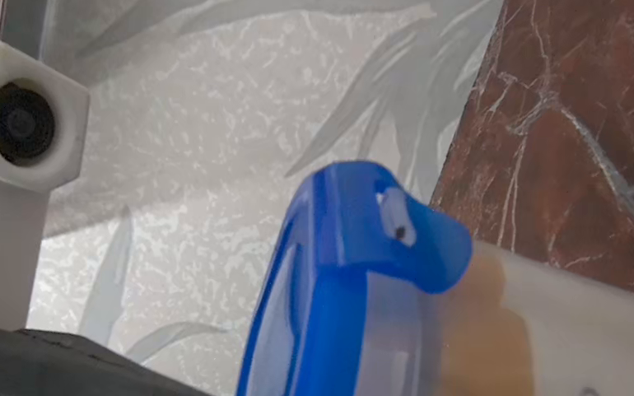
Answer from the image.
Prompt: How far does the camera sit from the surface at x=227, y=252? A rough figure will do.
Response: 52cm

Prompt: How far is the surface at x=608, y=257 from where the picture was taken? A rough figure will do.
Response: 24cm

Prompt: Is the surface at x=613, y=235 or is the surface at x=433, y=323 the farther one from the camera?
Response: the surface at x=613, y=235

